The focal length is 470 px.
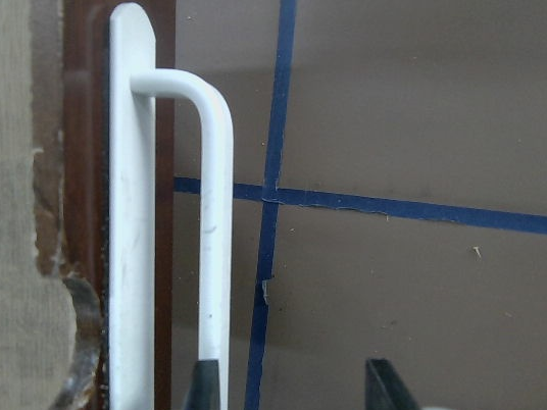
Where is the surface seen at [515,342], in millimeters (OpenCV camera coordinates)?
(135, 76, 267)

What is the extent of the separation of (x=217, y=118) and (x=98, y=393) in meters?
0.090

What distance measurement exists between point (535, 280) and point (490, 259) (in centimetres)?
2.5

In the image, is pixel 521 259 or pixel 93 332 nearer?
pixel 93 332

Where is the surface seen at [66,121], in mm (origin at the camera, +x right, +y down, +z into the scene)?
(-53, -21, 120)

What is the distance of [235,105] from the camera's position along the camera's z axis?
0.988 feet

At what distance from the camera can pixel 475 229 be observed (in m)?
0.270

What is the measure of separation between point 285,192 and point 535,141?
141 millimetres

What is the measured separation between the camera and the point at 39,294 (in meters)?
0.200

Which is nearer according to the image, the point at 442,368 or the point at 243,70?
the point at 442,368

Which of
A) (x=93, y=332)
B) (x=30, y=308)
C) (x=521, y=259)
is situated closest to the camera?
(x=93, y=332)

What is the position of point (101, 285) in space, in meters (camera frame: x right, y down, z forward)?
(-0.051, 0.024, 0.138)

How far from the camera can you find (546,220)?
0.261 meters

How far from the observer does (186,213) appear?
1.023 ft

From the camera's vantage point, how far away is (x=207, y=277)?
0.146 metres

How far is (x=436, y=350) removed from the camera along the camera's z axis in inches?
10.91

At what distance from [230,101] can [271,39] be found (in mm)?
46

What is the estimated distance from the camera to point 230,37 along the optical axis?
30.0 centimetres

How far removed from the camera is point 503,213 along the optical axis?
266mm

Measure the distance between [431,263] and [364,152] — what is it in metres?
0.075

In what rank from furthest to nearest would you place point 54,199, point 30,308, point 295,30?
point 295,30
point 30,308
point 54,199

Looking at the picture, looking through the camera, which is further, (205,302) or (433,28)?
(433,28)
